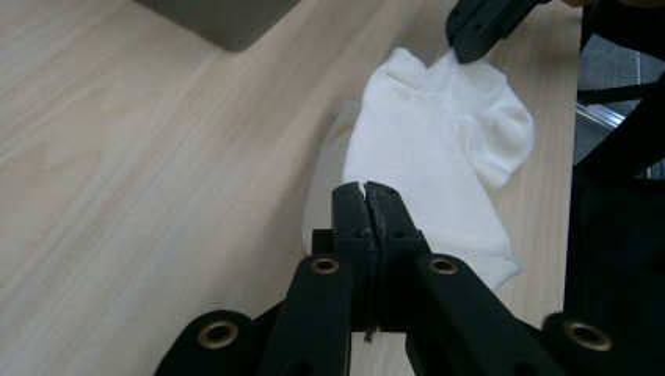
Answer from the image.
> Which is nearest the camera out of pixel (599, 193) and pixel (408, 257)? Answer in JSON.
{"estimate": "pixel (408, 257)"}
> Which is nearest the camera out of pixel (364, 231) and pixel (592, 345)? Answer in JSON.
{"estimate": "pixel (592, 345)"}
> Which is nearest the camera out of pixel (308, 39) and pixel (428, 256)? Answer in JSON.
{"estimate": "pixel (428, 256)"}
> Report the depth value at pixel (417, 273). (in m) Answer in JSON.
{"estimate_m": 0.070}
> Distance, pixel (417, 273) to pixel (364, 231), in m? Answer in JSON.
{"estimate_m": 0.018}
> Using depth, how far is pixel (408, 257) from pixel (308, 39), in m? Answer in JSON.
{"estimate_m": 0.180}
